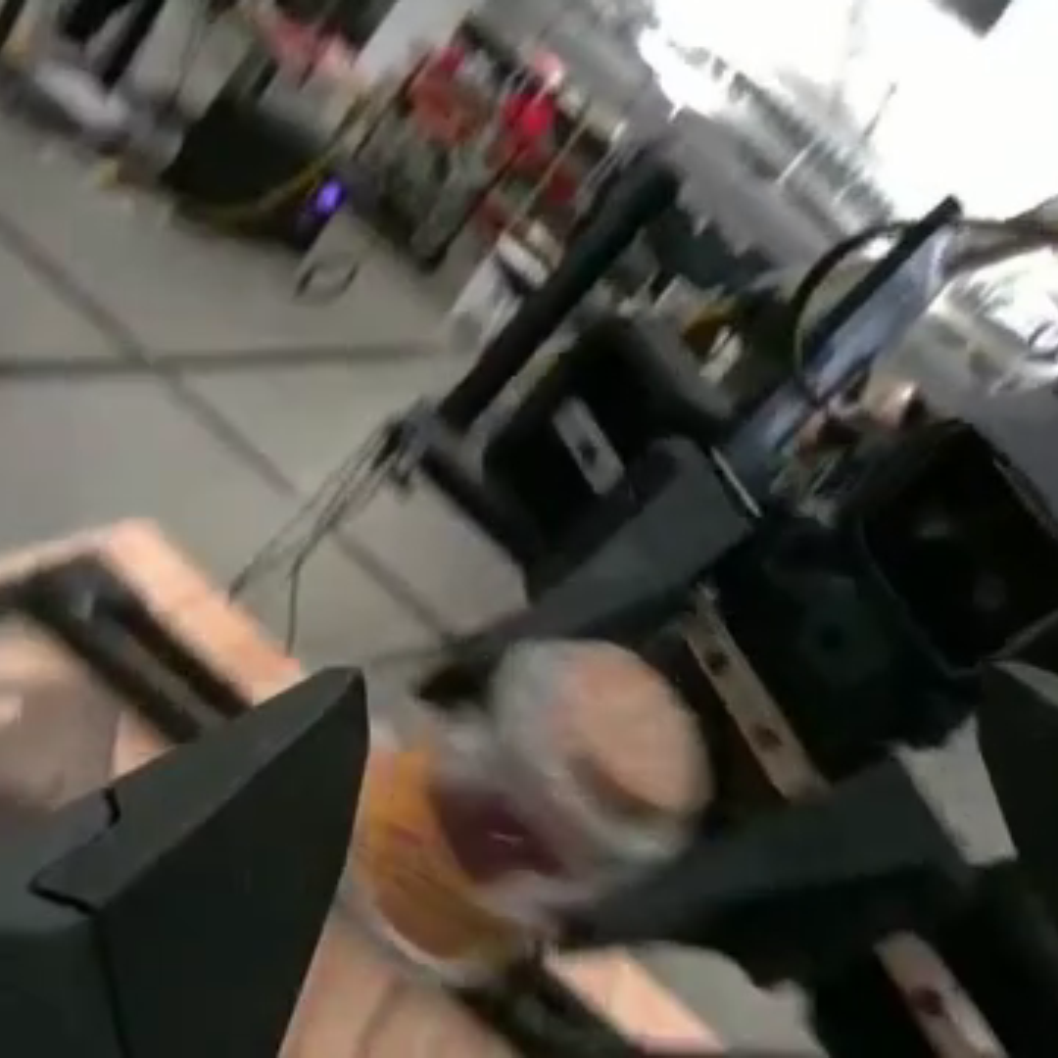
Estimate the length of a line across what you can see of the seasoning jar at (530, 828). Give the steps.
Actual size ≈ 3.4 cm
Edge pixels: (455, 720), (582, 903)
Apparent size = √((582 − 455)² + (903 − 720)²) = 223 px
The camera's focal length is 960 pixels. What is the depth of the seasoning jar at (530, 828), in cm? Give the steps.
Distance = focal length × actual size / apparent size = 960 × 3.4 / 223 = 14.6 cm
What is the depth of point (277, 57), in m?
4.549
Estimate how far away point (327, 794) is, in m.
0.095
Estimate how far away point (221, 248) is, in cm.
435.8
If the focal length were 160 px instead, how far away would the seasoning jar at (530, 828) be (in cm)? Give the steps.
Distance = focal length × actual size / apparent size = 160 × 3.4 / 223 = 2.4 cm
